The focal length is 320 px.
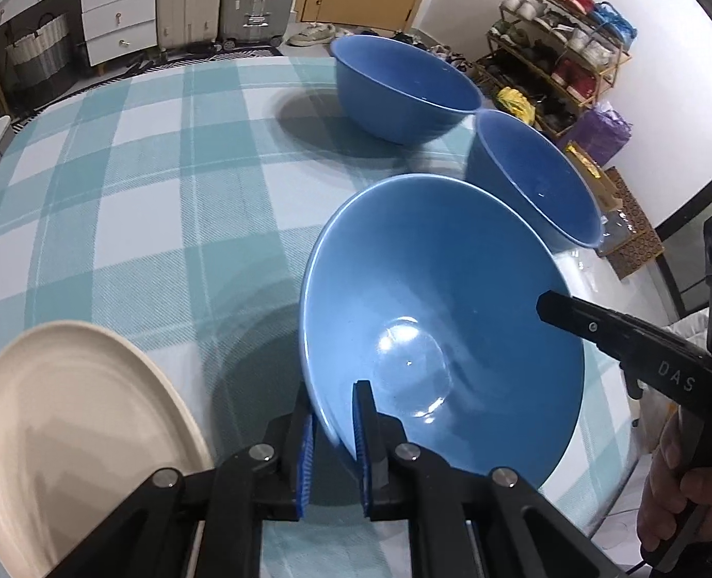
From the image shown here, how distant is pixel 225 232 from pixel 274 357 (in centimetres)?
10.3

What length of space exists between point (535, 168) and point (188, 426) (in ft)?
1.318

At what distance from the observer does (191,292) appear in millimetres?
195

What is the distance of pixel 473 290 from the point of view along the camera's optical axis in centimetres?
19.7

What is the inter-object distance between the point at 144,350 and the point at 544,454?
24.7cm

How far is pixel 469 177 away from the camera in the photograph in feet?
0.876

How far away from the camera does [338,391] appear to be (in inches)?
5.58

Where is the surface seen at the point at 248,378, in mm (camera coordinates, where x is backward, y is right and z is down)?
(-183, -66, 55)

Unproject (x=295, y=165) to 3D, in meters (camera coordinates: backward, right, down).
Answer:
(-0.273, -0.054, -0.114)

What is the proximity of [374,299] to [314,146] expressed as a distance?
0.194 m

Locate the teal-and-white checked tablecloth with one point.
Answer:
(131, 223)

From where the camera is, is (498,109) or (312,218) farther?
(498,109)

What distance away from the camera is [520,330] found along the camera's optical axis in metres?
0.184

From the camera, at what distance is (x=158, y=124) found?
0.256 m

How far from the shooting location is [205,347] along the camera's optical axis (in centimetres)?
18.3

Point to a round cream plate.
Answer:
(69,430)

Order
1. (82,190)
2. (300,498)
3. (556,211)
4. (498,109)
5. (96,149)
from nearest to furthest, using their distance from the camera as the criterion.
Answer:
(300,498)
(82,190)
(96,149)
(556,211)
(498,109)

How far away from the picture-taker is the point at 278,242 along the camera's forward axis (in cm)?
23.2

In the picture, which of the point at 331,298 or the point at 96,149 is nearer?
the point at 331,298
